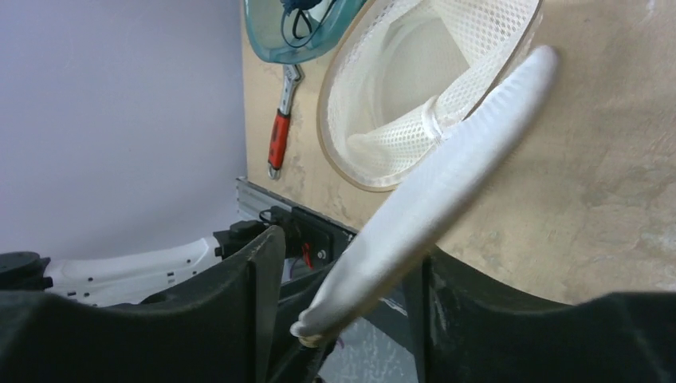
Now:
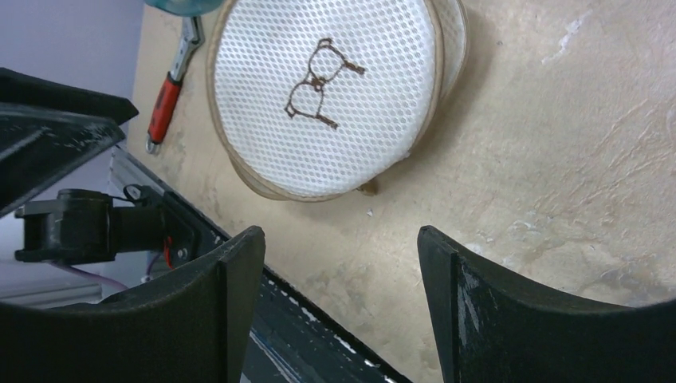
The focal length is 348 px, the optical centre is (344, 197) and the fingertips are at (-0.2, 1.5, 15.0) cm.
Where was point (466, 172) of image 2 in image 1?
[576, 135]
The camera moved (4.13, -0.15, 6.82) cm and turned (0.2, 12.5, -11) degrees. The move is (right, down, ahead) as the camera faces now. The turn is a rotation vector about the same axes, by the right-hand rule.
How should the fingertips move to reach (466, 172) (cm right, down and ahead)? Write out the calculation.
Same point in image 1: (576, 135)
Lens distortion: small, but the parallax is too slight for a reliable depth
Depth ≈ 21.4 cm
Right of the camera = (x - centre x) · depth / focal length = (466 - 344) · 21.4 / 348 = 7.5 cm
Down from the camera = (y - centre y) · depth / focal length = (172 - 197) · 21.4 / 348 = -1.5 cm
Offset = (right, down, depth) - fingertips = (7.5, -1.5, 21.4) - (-0.2, 1.5, 15.0) = (7.7, -3.0, 6.4) cm
Would closing now pinch that exact spot? no
